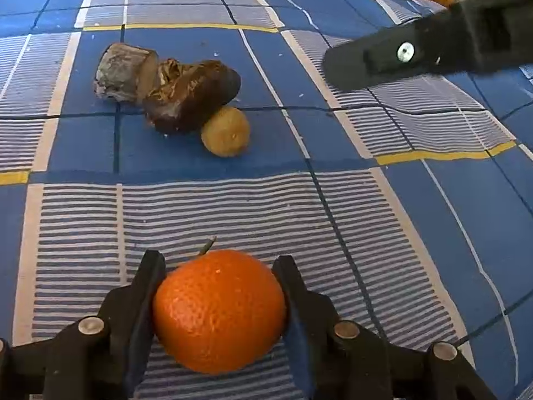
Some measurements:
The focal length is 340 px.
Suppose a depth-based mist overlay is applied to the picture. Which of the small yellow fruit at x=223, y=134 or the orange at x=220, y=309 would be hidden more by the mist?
the small yellow fruit
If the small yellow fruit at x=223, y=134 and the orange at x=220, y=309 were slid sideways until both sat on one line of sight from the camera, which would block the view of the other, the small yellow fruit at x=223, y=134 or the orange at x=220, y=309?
the orange
